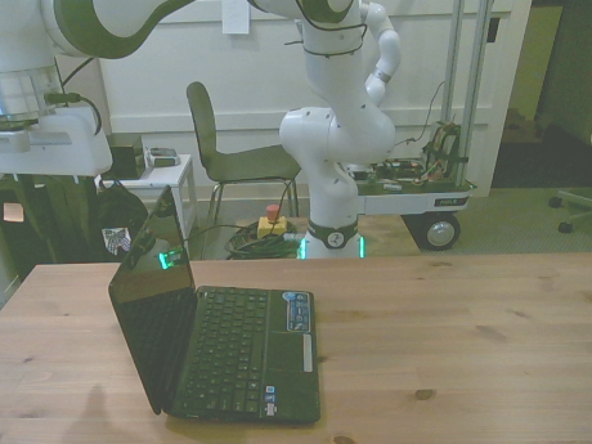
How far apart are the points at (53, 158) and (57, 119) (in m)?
0.054
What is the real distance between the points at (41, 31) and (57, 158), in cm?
14.5
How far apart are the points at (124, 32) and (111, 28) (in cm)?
1.5
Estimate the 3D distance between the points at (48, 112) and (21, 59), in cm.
6.1
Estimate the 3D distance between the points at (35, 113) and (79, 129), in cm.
6.7
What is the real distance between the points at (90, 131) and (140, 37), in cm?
12.3
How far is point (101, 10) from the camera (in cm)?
53.7
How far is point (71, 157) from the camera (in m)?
0.626
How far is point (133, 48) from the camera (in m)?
0.586
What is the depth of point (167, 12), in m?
0.602
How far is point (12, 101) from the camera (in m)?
0.593
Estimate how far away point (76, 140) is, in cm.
61.0
